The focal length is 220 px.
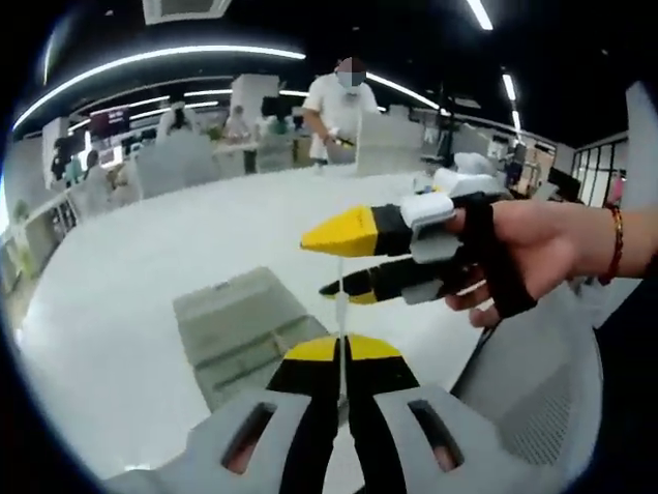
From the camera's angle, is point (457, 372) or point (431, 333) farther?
point (431, 333)

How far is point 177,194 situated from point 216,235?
571 millimetres

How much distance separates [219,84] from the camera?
3.441 metres

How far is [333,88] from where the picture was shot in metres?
1.203

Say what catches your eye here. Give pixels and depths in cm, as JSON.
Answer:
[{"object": "white glossy worktop", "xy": [152, 268], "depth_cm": 37.1}, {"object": "grey slotted guide fixture", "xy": [240, 330], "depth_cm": 24.5}]

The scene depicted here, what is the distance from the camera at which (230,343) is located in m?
0.227

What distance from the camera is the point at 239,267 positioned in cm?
41.0

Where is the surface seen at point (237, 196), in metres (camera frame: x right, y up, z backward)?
(-0.360, 0.196, -0.795)

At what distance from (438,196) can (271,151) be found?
10.336ft

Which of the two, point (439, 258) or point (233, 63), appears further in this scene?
point (233, 63)

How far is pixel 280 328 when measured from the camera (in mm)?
244

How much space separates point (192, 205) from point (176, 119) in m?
1.472

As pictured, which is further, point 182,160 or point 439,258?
point 182,160

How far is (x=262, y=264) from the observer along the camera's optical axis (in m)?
0.423

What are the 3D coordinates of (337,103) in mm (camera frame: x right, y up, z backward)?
(51, 962, -1250)

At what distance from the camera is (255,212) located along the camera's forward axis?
0.648 metres

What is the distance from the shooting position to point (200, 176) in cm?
104.0

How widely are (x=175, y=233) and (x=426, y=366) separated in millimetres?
651
